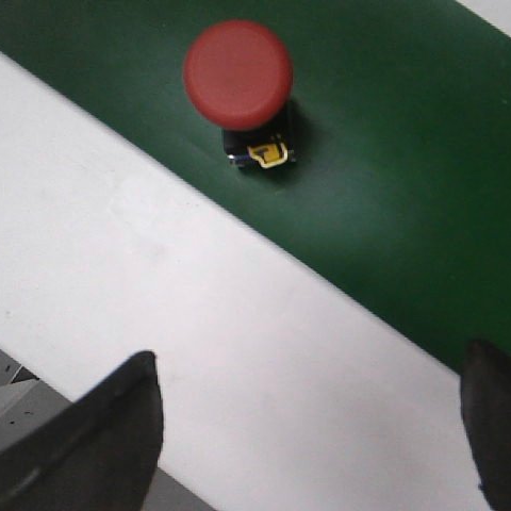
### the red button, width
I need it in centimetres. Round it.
Best guess: 4 cm.

